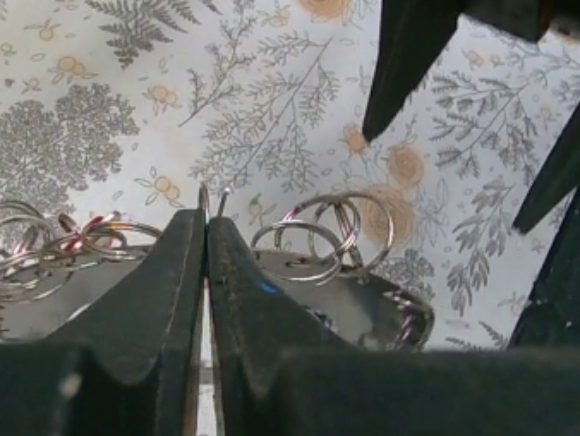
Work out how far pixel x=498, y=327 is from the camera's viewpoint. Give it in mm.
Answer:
451mm
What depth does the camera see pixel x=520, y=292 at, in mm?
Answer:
466mm
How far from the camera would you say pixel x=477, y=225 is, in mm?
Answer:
471mm
